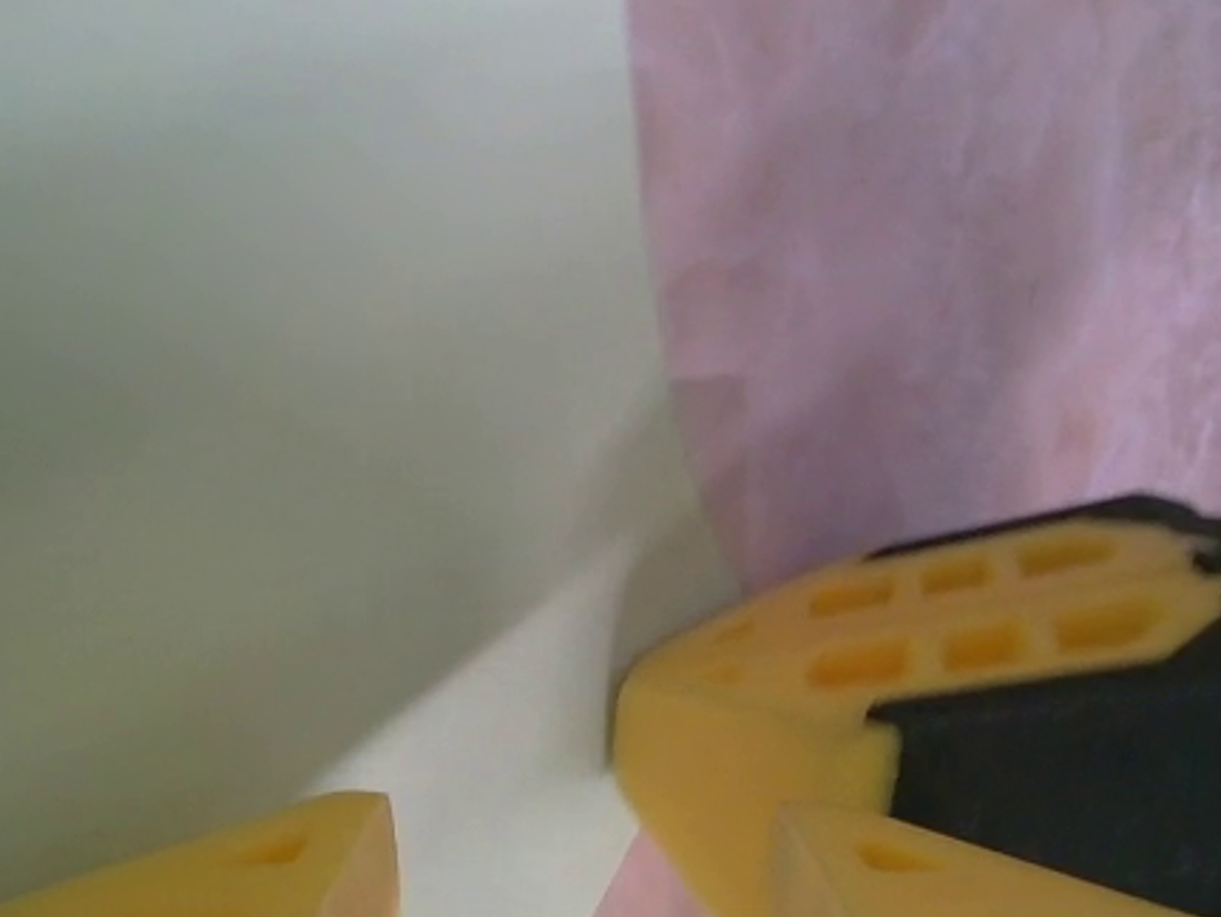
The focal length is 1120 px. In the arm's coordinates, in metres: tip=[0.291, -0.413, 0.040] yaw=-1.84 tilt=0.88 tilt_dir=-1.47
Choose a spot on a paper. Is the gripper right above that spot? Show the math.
Paper: pixel (140, 262)
Where the gripper would land: (412, 766)
Gap right in the picture ≈ -0.024 m
Gap up in the picture ≈ 0.048 m
Picture right, in the arm's axes = (cos(yaw), sin(yaw)) = (cos(-1.84), sin(-1.84)) = (-0.266, -0.964)
Picture up, in the arm's axes = (-sin(yaw), cos(yaw)) = (0.964, -0.266)
Move = gap right · picture right + gap up · picture up = -0.024 · (-0.266, -0.964) + 0.048 · (0.964, -0.266) = (0.053, 0.010) m
Target = tip + move = (0.291, -0.413) + (0.053, 0.010) = (0.344, -0.403) m
Length of the move = √(0.053² + 0.010²) = 0.054 m
Lined up (within 0.02 m)? 0.054 ≥ 0.02, so no
